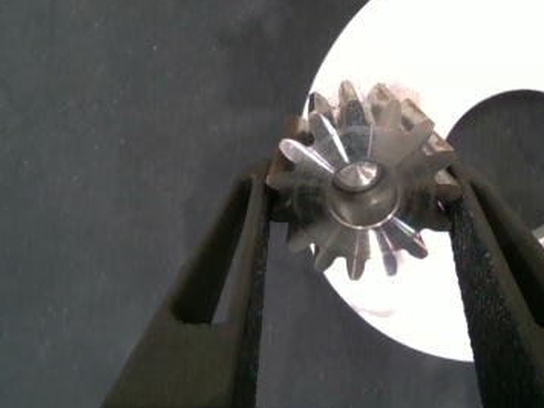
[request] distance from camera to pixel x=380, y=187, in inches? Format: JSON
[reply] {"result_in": 4.2}
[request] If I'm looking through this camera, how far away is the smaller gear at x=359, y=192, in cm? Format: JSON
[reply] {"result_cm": 10.8}
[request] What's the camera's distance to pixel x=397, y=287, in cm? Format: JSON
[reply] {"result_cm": 16.4}
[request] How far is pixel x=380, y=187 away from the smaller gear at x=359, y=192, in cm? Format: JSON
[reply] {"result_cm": 0.5}
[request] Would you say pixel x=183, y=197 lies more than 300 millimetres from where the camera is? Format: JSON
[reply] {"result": false}
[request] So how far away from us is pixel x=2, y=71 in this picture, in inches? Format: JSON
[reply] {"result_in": 6.1}
